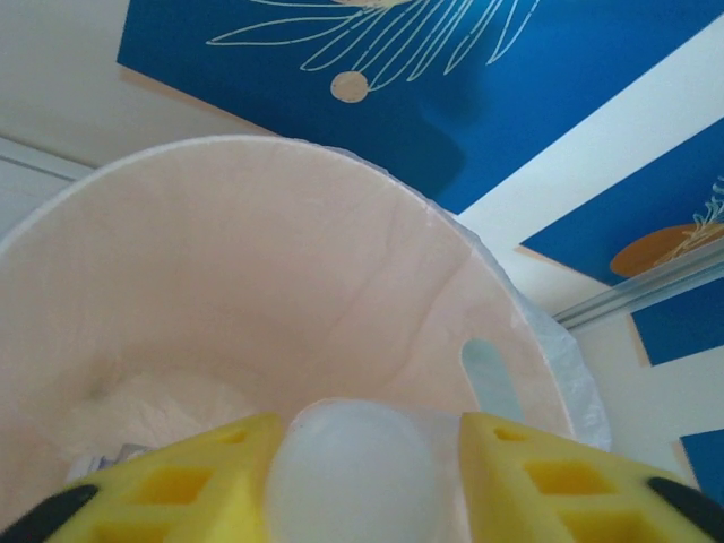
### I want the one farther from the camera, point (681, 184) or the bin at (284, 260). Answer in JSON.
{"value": "point (681, 184)"}

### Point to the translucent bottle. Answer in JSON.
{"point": [352, 476]}

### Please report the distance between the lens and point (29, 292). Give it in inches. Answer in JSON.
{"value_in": 5.6}

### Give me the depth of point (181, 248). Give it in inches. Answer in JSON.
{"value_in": 9.2}

